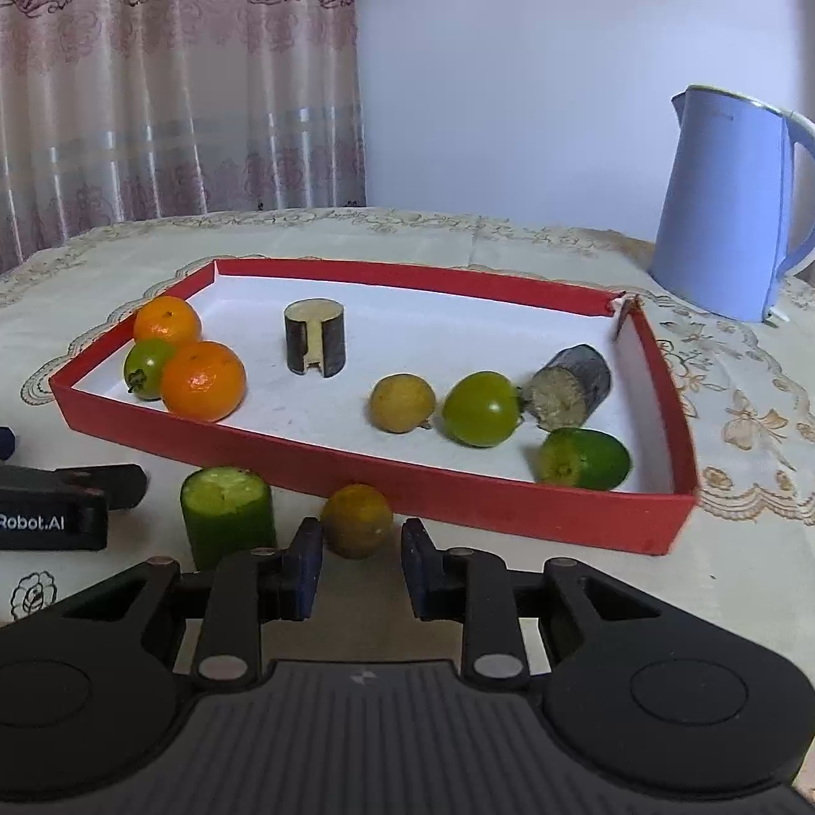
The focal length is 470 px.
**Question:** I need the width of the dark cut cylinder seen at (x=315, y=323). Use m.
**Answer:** 0.033 m

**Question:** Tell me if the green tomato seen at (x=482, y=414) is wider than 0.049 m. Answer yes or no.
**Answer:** no

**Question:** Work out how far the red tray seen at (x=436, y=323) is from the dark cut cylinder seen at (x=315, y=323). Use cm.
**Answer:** 10.2 cm

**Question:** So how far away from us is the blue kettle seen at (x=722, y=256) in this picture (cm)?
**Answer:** 33.4 cm

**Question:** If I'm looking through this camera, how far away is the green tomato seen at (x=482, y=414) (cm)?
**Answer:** 20.2 cm

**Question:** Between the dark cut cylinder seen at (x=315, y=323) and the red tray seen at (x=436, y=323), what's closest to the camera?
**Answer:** the dark cut cylinder

